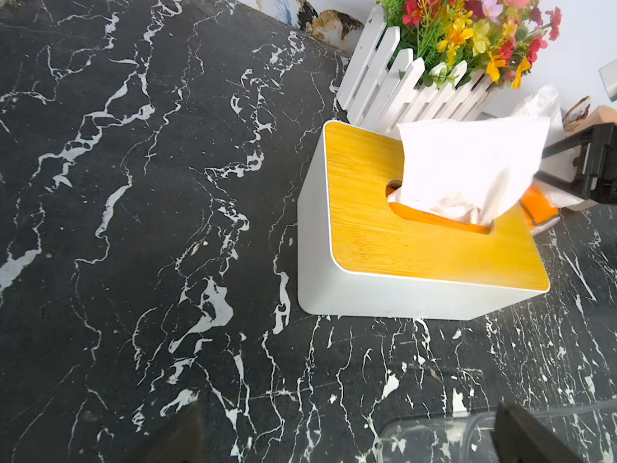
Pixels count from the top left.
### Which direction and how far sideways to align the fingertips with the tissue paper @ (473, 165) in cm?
9.0 cm right

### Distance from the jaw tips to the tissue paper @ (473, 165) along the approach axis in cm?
16.8 cm

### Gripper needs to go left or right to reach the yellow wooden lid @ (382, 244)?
Right

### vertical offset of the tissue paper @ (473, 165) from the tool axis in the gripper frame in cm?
3.7 cm up

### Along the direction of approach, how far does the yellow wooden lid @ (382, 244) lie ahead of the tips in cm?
12.5 cm

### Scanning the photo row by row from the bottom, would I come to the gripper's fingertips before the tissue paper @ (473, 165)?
Yes

